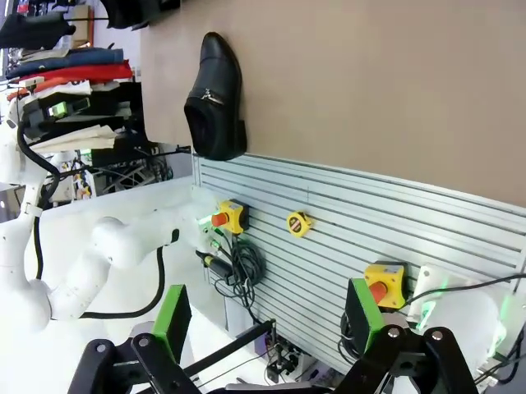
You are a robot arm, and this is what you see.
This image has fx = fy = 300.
### Would shifting the black shoe @ 218,131 to the right, in the camera's view, reduce its clearance from the tape measure @ 298,222?
Yes

### If the tape measure @ 298,222 were pushed sideways until it fit snugly against the black shoe @ 218,131, which way would it travel in the photo, right or left?
Left

### To photograph it on a seamless paper sweep, which of the black shoe @ 218,131 or the tape measure @ 298,222 would need the longer sheet?
The black shoe

### In pixel coordinates where y counts downward from the top row, which of the tape measure @ 298,222 or the black shoe @ 218,131 has the larger y value?
The tape measure

### At the same range, which of the tape measure @ 298,222 or the black shoe @ 218,131 would return more points to a depth camera?
The black shoe

